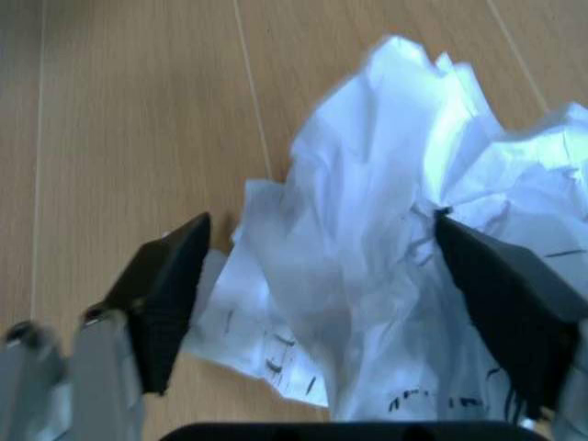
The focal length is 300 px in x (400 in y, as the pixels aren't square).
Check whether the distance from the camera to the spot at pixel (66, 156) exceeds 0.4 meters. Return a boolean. False
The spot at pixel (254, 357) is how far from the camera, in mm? 126
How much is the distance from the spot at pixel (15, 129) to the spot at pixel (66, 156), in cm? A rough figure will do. 5
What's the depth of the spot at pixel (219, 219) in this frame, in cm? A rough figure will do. 16
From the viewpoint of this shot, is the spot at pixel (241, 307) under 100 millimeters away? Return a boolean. False
